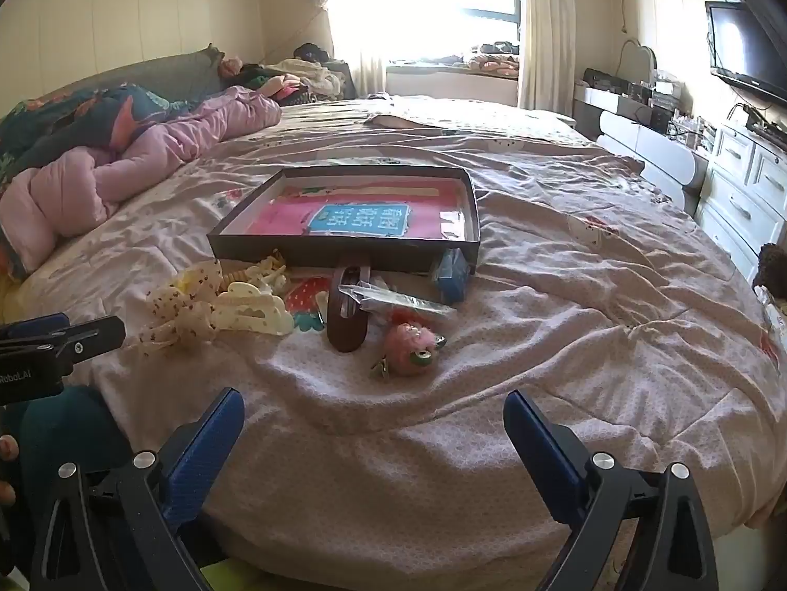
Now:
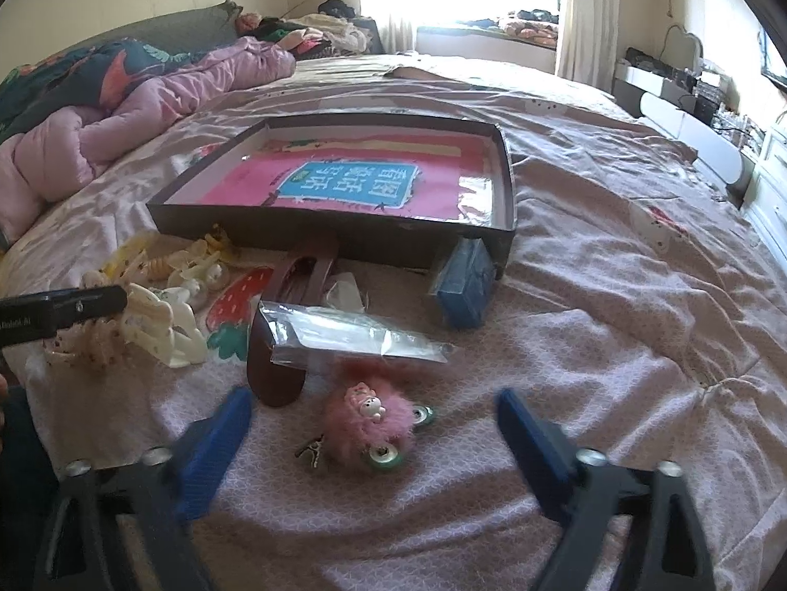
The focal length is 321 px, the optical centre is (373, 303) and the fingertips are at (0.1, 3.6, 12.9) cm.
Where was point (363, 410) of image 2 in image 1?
[410, 332]
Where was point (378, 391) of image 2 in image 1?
[415, 325]
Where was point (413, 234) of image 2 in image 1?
[417, 249]
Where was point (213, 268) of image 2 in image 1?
[280, 277]
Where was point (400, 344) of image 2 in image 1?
[421, 305]
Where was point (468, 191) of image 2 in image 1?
[447, 221]
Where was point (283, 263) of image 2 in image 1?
[336, 271]
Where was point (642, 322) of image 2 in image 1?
[571, 289]
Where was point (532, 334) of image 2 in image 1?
[496, 301]
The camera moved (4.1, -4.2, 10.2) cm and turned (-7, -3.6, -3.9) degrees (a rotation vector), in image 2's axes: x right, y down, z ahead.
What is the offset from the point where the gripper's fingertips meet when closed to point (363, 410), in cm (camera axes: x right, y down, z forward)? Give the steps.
Match in image 1: (410, 332)
Lens distortion: small
Without the rotation = (410, 332) rotated by (7, 3.6, 3.9) degrees = (430, 296)
Parallax in y = 296 − 410 = -114 px
Pixels from centre = 296 − 303 = -7 px
Depth = (focal length × move down − pixels from centre × move ahead) / parallax = (321 × (-4.2) − (-7) × 10.2) / (-114) = (-1348.2 − (-71.4)) / (-114) = -1276.8 / (-114) = 11.2 cm
Right of the camera ≈ -0.4 cm
Down from the camera ≈ 3.9 cm
Offset = (right, down, depth) − fingertips = (-0.4, 3.9, 11.2) − (0.1, 3.6, 12.9) = (-0.5, 0.3, -1.7) cm
Between the fingers? yes
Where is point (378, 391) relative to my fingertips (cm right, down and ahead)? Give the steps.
Match in image 1: (415, 325)
Lens distortion: small
Without the rotation = (415, 325) rotated by (7, 3.6, 3.9) degrees = (435, 289)
Parallax in y = 289 − 391 = -102 px
Pixels from centre = 289 − 303 = -14 px
Depth = (focal length × move down − pixels from centre × move ahead) / parallax = (321 × (-4.2) − (-14) × 10.2) / (-102) = (-1348.2 − (-142.8)) / (-102) = -1205.4 / (-102) = 11.8 cm
Right of the camera = (x − centre x) × depth / focal length = (378 − 373) × 11.8 / 321 = 0.2 cm
Down from the camera = (y − centre y) × depth / focal length = (391 − 303) × 11.8 / 321 = 3.2 cm
Offset = (right, down, depth) − fingertips = (0.2, 3.2, 11.8) − (0.1, 3.6, 12.9) = (0.1, -0.4, -1.1) cm
Between the fingers? yes
